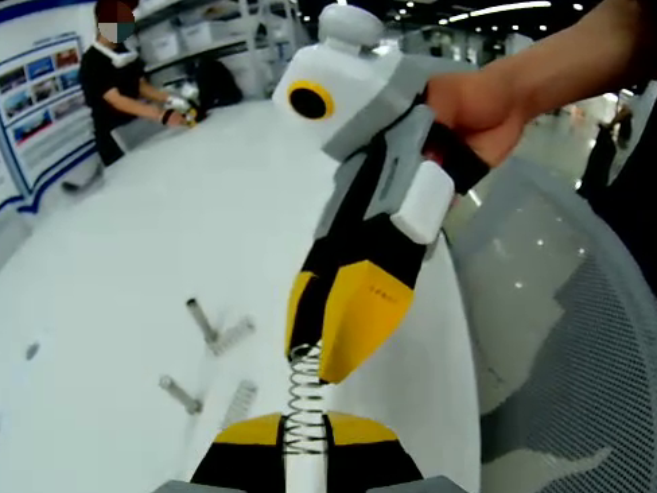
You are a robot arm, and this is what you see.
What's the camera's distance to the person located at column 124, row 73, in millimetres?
I'd say 918 mm.

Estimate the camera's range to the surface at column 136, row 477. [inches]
Close to 5.7 in.

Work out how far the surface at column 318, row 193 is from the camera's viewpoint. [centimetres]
Roughly 49.4 cm.

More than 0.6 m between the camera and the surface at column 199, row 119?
Yes.

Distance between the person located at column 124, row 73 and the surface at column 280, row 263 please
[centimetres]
Around 136.5 cm, point to point.

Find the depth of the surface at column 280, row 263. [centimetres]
Depth: 35.6 cm.

